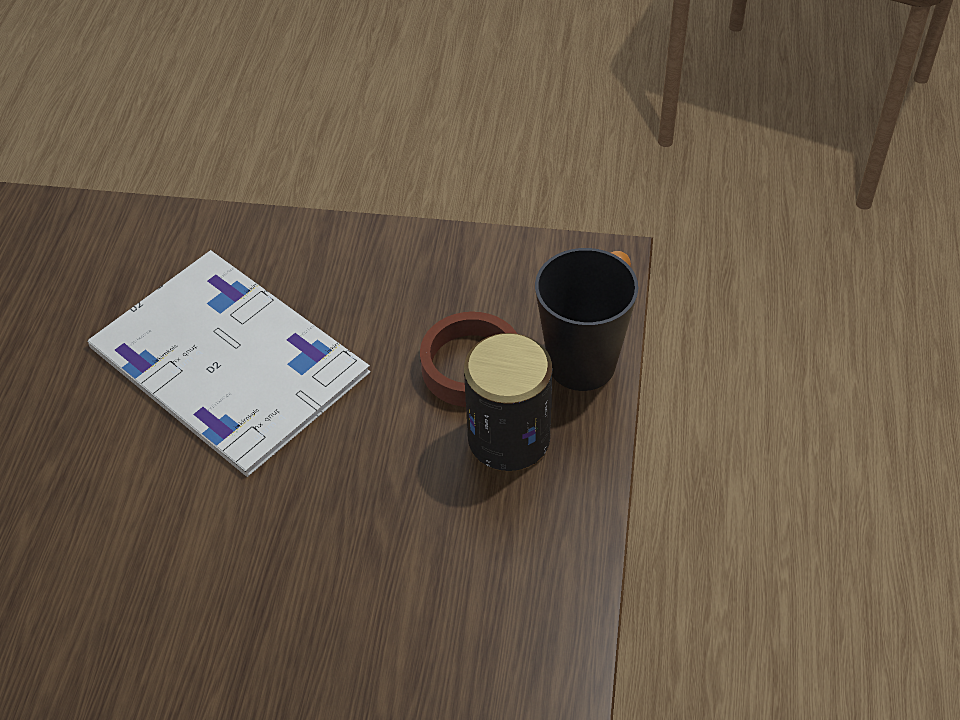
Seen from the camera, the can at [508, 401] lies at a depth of 1.06 m.
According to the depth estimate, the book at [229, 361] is 1.21 m from the camera.
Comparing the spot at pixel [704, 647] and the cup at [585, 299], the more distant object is the spot at pixel [704, 647].
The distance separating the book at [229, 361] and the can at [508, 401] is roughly 0.30 m.
